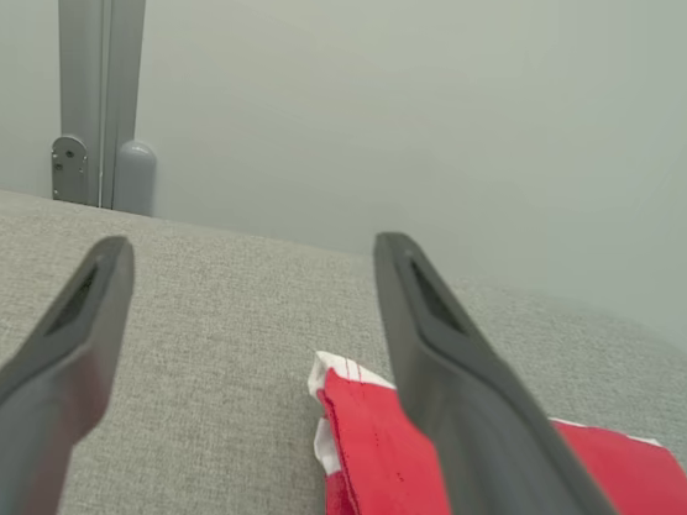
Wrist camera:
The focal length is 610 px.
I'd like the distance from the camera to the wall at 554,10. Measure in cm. ~52.0 centimeters
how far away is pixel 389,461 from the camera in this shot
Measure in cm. ~19.8 centimeters
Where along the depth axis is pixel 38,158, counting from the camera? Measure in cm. ~57.8 centimeters
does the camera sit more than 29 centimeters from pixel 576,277 yes
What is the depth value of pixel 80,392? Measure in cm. ~8.0 centimeters
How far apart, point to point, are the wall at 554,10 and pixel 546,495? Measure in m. ~0.528 meters
